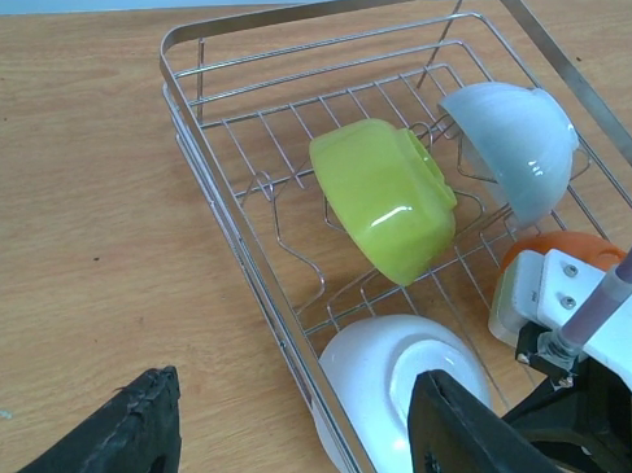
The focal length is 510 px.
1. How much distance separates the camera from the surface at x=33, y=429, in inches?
11.3
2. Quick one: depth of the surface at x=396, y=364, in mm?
286
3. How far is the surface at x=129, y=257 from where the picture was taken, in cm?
34.6
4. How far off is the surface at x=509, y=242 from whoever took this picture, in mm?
456
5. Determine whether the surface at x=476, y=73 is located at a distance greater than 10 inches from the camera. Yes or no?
yes
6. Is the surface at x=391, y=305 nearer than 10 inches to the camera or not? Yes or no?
no
